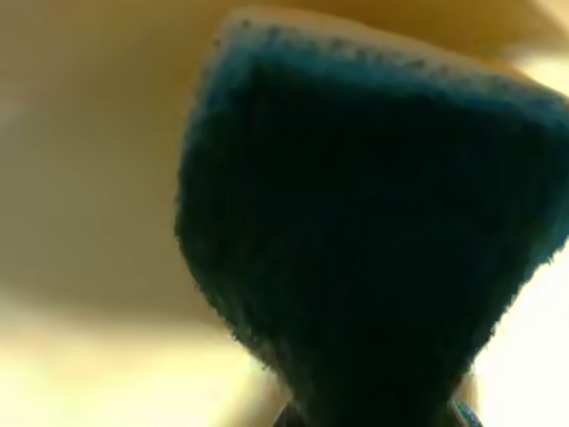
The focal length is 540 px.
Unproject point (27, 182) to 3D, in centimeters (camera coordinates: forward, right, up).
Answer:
(9.5, -4.1, 0.5)

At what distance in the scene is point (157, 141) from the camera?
0.093 meters

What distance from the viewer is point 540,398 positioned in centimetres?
12.6

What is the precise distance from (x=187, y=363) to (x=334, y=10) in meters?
0.072

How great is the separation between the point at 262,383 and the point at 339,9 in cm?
7.4

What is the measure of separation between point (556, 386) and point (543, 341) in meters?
0.015

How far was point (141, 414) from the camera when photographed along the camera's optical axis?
0.375 ft

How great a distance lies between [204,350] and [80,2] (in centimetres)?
6.5

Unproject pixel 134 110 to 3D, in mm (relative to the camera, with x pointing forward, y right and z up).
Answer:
(91, -24, 17)

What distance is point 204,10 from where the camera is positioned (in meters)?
0.081

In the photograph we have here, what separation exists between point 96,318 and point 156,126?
38 mm

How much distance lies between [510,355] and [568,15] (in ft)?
0.251

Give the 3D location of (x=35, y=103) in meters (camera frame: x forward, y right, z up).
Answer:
(0.090, -0.038, 0.017)

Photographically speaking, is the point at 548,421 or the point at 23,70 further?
the point at 548,421

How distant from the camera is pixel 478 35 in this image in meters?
0.087

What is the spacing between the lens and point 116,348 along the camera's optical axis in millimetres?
108

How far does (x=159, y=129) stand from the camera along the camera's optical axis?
92mm

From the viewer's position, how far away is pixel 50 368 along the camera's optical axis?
10.9cm

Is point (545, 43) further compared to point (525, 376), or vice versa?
point (525, 376)

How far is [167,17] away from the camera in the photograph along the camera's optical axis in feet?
0.270

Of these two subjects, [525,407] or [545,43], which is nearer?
[545,43]
